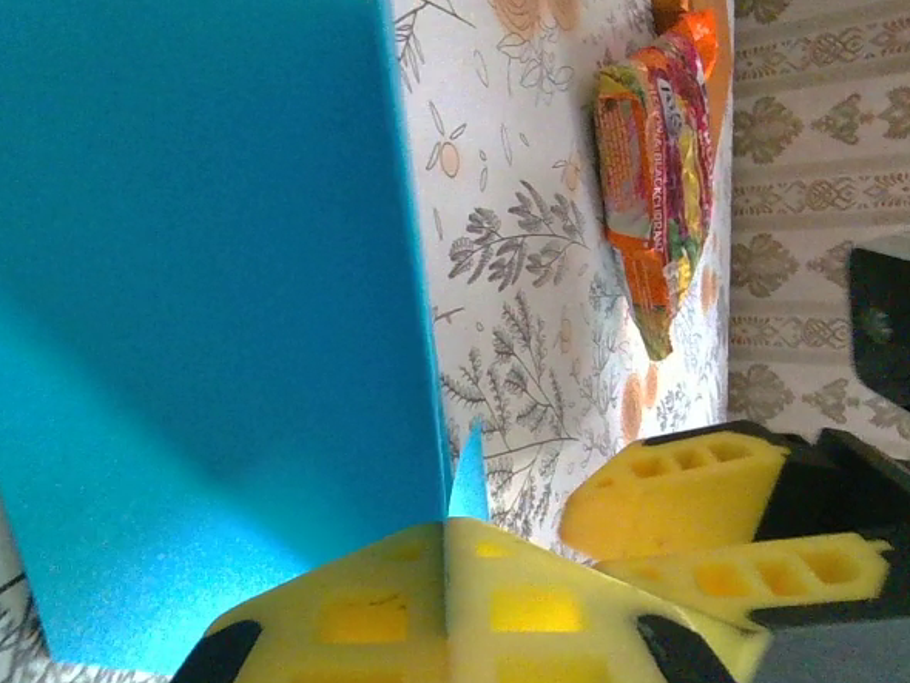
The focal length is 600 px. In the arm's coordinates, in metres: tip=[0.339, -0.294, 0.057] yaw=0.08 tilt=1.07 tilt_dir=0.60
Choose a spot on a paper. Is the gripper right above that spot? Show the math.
Paper: pixel (170, 269)
Where the gripper would land: (285, 515)
Offset right in the picture: about -0.025 m
Offset up in the picture: about 0.045 m
Picture right, in the arm's axes = (cos(yaw), sin(yaw)) = (cos(0.08), sin(0.08)) = (0.997, 0.080)
Picture up, in the arm's axes = (-sin(yaw), cos(yaw)) = (-0.080, 0.997)
Move = offset right * picture right + offset up * picture up = -0.025 * (0.997, 0.080) + 0.045 * (-0.080, 0.997) = (-0.029, 0.043) m
Target = tip + move = (0.339, -0.294) + (-0.029, 0.043) = (0.310, -0.251) m
Distance to move = sqrt((-0.029)^2 + 0.043^2) = 0.052 m
Lined up (within 0.02 m)? 0.052 >= 0.02, so no
